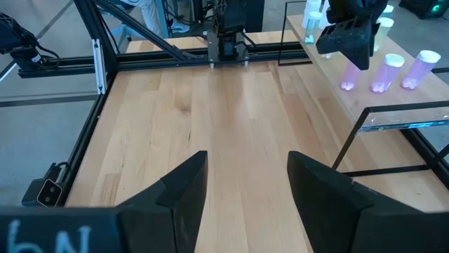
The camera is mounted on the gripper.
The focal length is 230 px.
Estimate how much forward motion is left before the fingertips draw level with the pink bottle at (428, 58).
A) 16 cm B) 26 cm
B) 26 cm
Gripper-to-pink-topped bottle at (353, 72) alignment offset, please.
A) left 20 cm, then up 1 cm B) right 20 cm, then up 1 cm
B) right 20 cm, then up 1 cm
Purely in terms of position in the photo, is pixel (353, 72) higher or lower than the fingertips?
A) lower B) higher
B) higher
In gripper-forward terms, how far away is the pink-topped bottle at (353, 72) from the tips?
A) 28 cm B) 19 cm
A) 28 cm
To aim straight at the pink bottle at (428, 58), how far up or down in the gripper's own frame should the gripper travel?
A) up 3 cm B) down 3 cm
A) up 3 cm
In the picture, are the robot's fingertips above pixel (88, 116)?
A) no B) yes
A) no
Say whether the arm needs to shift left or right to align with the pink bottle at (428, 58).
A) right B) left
A) right
